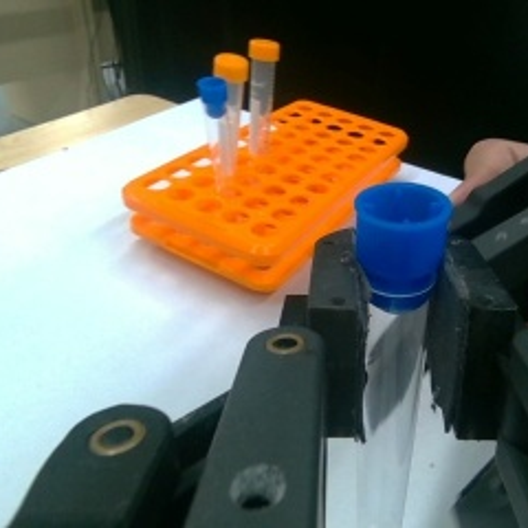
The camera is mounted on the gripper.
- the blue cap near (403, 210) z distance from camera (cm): 10.2
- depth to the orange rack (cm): 29.7
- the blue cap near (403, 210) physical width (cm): 1.7
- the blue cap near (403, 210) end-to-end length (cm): 2.7
